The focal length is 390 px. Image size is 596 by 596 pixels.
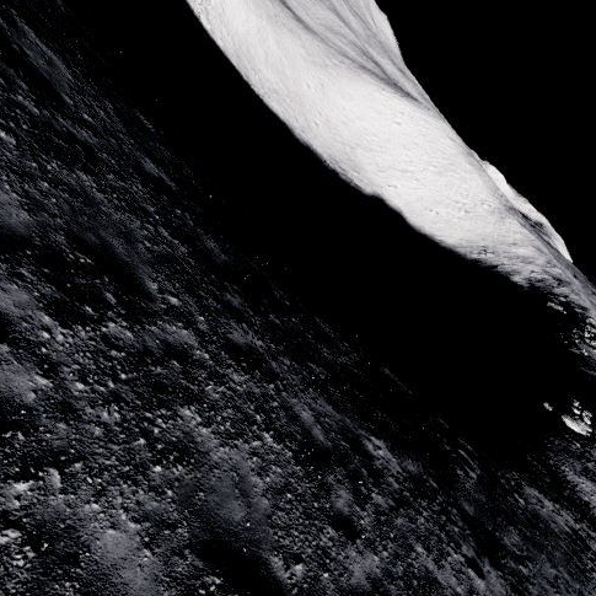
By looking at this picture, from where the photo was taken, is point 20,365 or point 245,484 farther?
point 245,484

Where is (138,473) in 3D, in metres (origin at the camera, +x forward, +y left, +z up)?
(4.40, 1.64, -1.81)

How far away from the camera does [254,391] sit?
6.80m

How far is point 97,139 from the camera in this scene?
24.0 ft

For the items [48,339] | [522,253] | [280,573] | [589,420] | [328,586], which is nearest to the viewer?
[48,339]

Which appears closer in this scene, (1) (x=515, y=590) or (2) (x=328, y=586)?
(2) (x=328, y=586)

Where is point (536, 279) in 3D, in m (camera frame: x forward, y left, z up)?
(62.71, -39.62, 3.23)

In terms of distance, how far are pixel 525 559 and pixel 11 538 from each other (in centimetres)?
1404

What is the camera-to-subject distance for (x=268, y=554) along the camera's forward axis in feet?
16.9

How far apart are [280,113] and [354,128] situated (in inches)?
733

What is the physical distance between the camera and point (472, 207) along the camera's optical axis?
2918 inches

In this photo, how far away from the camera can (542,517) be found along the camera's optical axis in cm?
1597

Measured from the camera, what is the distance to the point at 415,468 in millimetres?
10100

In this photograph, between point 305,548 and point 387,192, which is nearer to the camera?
point 305,548

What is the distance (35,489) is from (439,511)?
901 cm

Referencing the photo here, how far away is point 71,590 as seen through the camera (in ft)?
11.3

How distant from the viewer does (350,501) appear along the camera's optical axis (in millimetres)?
7213

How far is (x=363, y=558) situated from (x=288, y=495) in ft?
5.95

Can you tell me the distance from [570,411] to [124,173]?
3607 centimetres

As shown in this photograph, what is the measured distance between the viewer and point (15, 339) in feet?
13.5

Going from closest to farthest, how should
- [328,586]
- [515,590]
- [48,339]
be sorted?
[48,339]
[328,586]
[515,590]

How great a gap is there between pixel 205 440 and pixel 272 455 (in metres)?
1.30

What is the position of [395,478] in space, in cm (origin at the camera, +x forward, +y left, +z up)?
(897, -219, -394)
